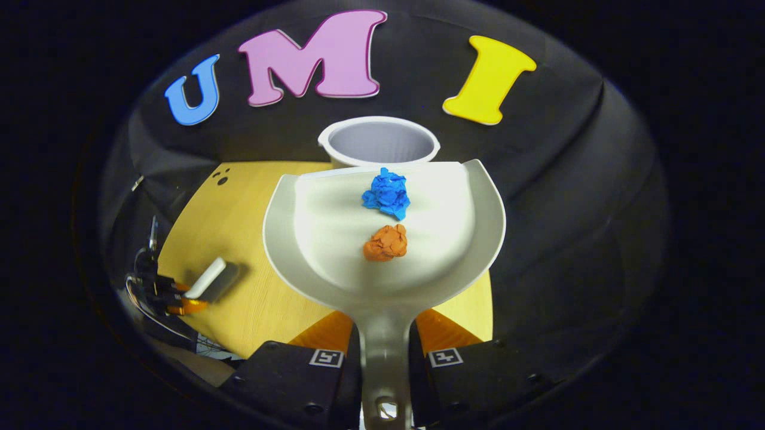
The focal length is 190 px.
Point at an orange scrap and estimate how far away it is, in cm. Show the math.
Position in the image: (386, 246)
Edges: (364, 246), (406, 240)
Size in the image = sqrt((406 - 364)^2 + (246 - 240)^2) = 42 px
Physical size ≈ 4.0 cm
Distance from the camera = focal length * physical size / size in the image = 190 * 4.0 / 42 = 18.1 cm
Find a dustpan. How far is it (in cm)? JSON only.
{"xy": [320, 226], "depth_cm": 20.1}
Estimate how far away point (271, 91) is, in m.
0.315
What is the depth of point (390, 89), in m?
0.340
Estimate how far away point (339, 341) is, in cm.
8.1
